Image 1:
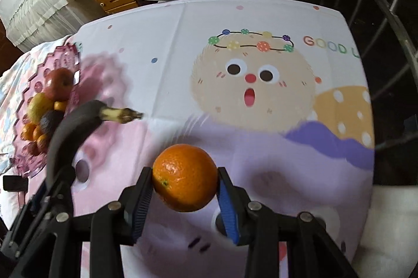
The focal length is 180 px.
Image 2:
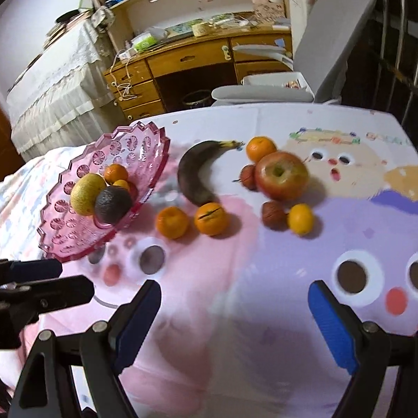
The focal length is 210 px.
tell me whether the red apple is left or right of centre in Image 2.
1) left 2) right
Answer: 2
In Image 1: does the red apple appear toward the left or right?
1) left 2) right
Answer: 1
